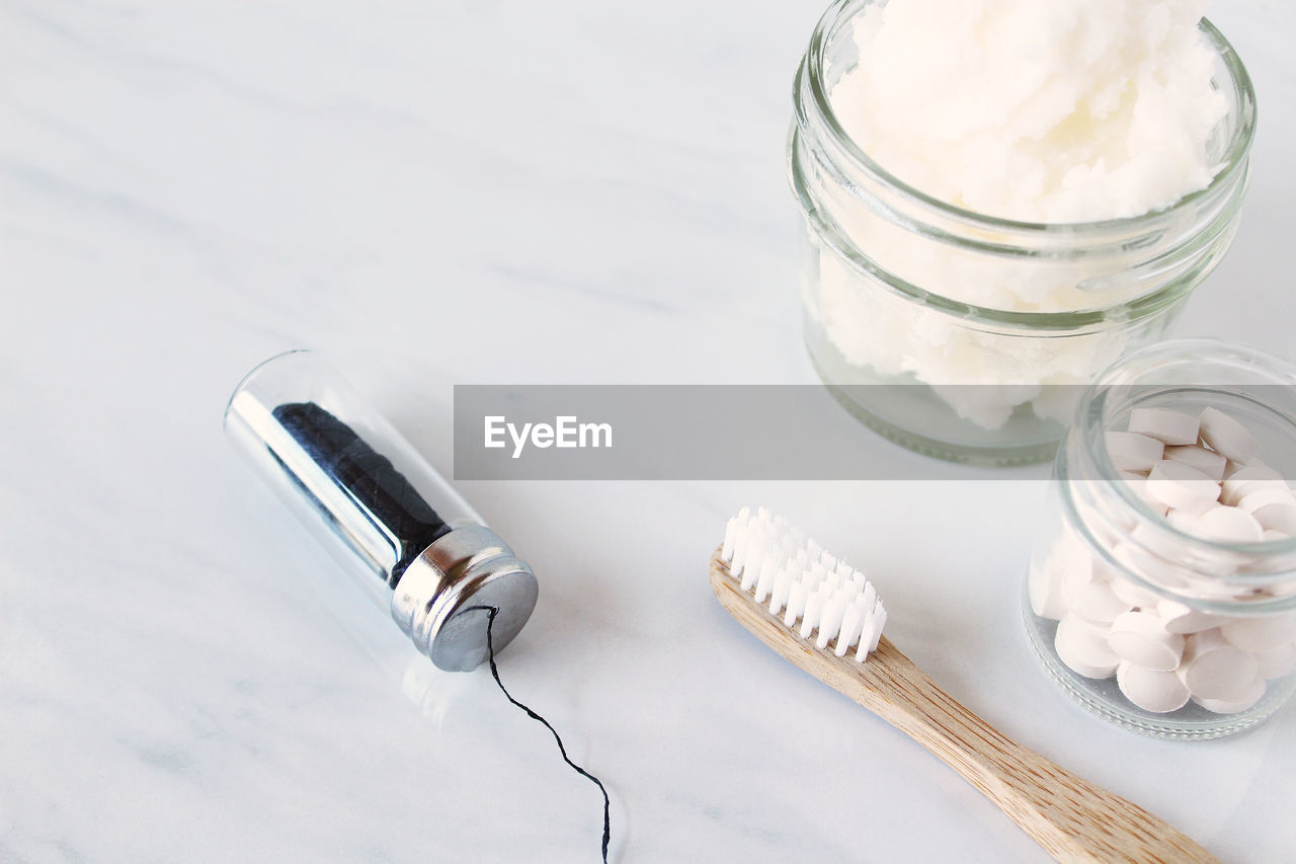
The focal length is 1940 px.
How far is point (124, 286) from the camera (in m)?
0.374
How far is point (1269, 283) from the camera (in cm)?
35.9
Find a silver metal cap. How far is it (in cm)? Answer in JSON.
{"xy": [464, 597], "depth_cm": 30.5}
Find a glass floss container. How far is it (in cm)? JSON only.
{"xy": [380, 509], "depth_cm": 31.8}
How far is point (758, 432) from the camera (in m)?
0.348
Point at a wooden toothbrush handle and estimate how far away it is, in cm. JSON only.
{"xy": [976, 750], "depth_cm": 29.7}
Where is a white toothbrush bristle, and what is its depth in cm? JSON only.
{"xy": [804, 582], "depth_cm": 30.8}
